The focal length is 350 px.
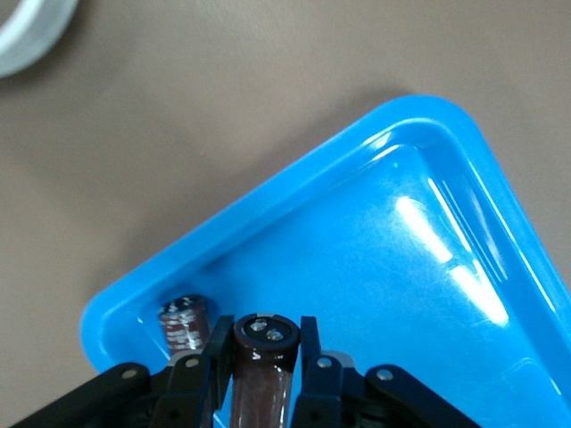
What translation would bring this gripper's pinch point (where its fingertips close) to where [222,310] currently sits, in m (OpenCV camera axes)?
(-0.034, 0.000, 0.066)

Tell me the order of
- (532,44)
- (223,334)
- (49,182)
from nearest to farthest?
(223,334), (532,44), (49,182)

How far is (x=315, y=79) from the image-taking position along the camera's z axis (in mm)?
199

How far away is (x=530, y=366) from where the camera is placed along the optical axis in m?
0.23

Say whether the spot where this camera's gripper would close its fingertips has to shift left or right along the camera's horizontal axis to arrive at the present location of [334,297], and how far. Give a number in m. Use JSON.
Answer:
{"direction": "right", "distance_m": 0.040}

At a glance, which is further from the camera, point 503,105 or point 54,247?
point 54,247

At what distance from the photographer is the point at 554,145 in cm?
19.9

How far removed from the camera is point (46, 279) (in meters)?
0.24

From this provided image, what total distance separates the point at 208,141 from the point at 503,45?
0.577 ft

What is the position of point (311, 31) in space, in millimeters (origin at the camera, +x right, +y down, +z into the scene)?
(13, -105, 194)

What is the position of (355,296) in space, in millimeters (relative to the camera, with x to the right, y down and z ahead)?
(43, 51, 223)

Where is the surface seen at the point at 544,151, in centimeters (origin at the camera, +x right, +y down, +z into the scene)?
(14.9, -3.9, 20.0)

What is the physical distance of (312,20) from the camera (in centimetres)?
19.3

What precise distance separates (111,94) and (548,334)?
29.8cm

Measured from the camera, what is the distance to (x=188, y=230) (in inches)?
8.79

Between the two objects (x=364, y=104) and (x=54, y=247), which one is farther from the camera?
(x=54, y=247)

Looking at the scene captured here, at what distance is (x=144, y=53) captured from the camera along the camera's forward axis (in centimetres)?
20.2

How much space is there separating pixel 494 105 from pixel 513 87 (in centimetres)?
1.3

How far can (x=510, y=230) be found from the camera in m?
0.18

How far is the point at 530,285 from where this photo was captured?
0.19m

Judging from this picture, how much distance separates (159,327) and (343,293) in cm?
12.7

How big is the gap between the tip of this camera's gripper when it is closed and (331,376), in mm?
61

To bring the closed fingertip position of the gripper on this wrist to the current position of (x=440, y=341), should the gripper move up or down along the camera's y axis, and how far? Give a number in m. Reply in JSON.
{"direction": "down", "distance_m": 0.020}

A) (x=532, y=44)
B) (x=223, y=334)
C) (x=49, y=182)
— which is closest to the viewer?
(x=223, y=334)

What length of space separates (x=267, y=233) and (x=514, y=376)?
19.0cm

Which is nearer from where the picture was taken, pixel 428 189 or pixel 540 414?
pixel 428 189

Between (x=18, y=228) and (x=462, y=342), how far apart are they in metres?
0.31
